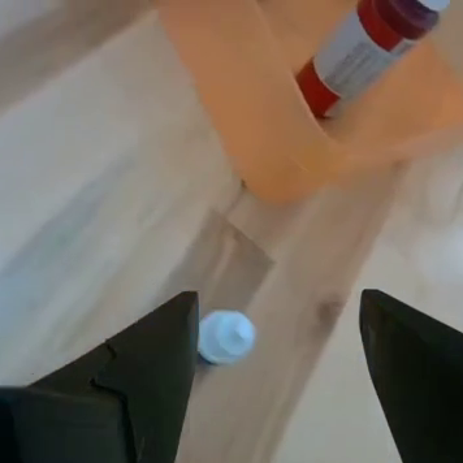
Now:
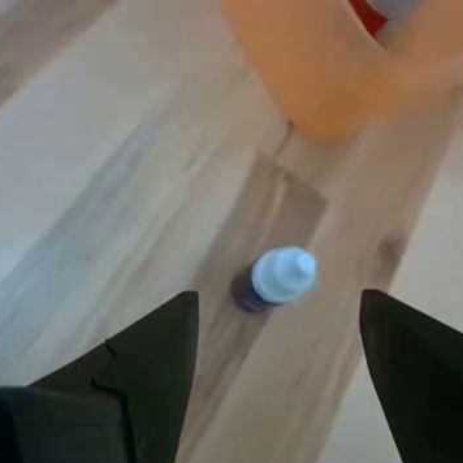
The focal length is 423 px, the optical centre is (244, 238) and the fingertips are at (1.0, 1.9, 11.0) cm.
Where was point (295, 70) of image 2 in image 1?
[251, 138]
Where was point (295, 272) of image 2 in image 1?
[235, 335]
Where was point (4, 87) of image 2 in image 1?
out of view
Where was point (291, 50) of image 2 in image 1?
[249, 120]
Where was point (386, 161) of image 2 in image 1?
[331, 226]
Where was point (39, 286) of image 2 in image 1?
out of view
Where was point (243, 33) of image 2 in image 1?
[209, 101]
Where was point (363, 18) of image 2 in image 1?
[313, 108]
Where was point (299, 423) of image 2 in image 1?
out of view
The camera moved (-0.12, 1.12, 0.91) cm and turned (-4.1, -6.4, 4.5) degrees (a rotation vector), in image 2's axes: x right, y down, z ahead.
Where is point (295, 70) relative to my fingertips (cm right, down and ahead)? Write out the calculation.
In image 1: (251, 138)
Lens distortion: small
Without the rotation = (251, 138) rotated by (4.1, 6.4, -4.5) degrees = (290, 102)
Parallax in y = 102 − 70 = 32 px
Pixels from centre = 102 − 238 = -136 px
Depth = (focal length × move down − pixels from centre × move ahead) / parallax = (423 × 1.12 − (-136) × 0.91) / 32 = (473.76 − (-123.76)) / 32 = 597.52 / 32 = 18.7 cm
Right of the camera = (x − centre x) × depth / focal length = (295 − 244) × 18.7 / 423 = 2.3 cm
Down from the camera = (y − centre y) × depth / focal length = (70 − 238) × 18.7 / 423 = -7.4 cm
From the fingertips = (right, down, depth) − fingertips = (2.3, -7.4, 18.7) − (1.0, 1.9, 11.0) = (1.3, -9.3, 7.7) cm
Between the fingers? no
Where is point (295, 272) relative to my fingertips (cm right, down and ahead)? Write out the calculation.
In image 1: (235, 335)
Lens distortion: small
Without the rotation = (235, 335) rotated by (4.1, 6.4, -4.5) degrees = (289, 303)
Parallax in y = 303 − 272 = 31 px
Pixels from centre = 303 − 238 = 65 px
Depth = (focal length × move down − pixels from centre × move ahead) / parallax = (423 × 1.12 − 65 × 0.91) / 31 = (473.76 − 59.15) / 31 = 414.61 / 31 = 13.4 cm
Right of the camera = (x − centre x) × depth / focal length = (295 − 244) × 13.4 / 423 = 1.6 cm
Down from the camera = (y − centre y) × depth / focal length = (272 − 238) × 13.4 / 423 = 1.1 cm
From the fingertips = (right, down, depth) − fingertips = (1.6, 1.1, 13.4) − (1.0, 1.9, 11.0) = (0.6, -0.8, 2.4) cm
Between the fingers? no
